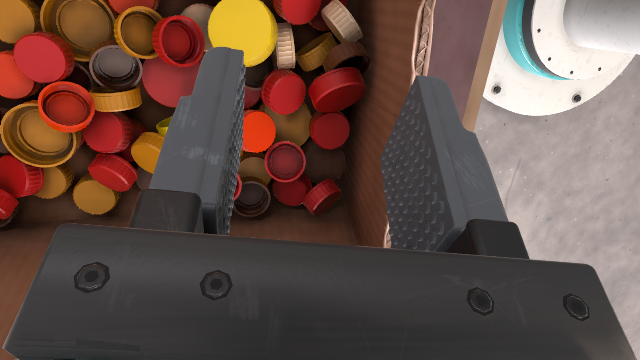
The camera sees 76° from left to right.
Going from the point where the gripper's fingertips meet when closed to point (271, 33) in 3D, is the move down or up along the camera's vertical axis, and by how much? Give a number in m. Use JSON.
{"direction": "up", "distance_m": 0.069}

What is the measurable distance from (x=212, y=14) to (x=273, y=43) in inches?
1.64

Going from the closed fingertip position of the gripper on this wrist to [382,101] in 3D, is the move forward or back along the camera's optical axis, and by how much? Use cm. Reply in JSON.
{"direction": "forward", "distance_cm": 12.5}

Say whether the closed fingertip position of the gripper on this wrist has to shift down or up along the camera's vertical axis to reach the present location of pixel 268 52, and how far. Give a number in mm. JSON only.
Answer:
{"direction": "up", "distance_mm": 60}

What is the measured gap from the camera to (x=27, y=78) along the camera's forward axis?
261mm

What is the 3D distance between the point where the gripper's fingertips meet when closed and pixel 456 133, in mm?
44

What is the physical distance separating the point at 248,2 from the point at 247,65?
0.124ft

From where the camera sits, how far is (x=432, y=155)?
101mm

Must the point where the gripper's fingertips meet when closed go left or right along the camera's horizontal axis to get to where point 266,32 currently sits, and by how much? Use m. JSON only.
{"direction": "left", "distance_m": 0.034}

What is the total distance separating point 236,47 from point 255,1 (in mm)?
30

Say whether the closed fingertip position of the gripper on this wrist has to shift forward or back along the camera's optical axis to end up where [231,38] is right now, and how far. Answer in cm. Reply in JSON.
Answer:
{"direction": "forward", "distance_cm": 12.7}

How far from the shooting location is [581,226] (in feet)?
4.407

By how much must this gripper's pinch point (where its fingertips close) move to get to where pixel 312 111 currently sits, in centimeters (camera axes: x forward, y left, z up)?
(19.0, 0.6, 3.2)

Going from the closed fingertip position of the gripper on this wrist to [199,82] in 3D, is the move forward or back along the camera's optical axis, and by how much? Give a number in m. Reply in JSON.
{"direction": "back", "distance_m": 0.029}

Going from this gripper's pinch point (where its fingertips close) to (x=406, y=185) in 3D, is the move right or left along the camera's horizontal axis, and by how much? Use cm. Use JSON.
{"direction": "right", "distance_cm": 2.4}

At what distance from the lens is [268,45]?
10.05 inches

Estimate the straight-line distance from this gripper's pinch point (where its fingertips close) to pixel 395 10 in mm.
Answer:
129

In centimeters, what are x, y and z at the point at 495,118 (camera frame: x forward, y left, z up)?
(111.6, -48.1, 16.9)

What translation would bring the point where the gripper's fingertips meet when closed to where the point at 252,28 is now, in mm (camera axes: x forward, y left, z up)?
(125, 43, 73)

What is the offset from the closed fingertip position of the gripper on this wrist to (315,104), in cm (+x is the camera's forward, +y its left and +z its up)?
(14.7, 0.3, 2.9)
